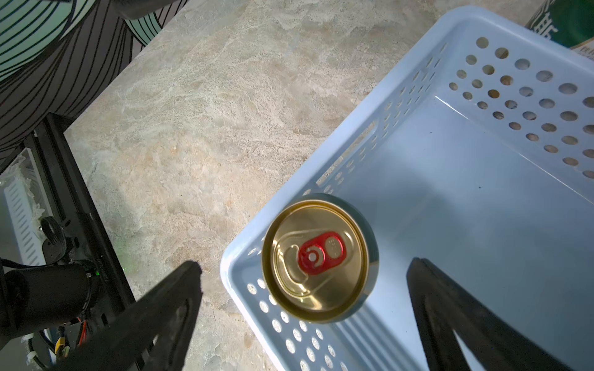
fingers to the basket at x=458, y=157 forward along the approach axis - 13 cm
the basket lateral offset from the gripper axis - 15 cm to the right
Wrist image vertical direction from the gripper's centerline for the basket - up
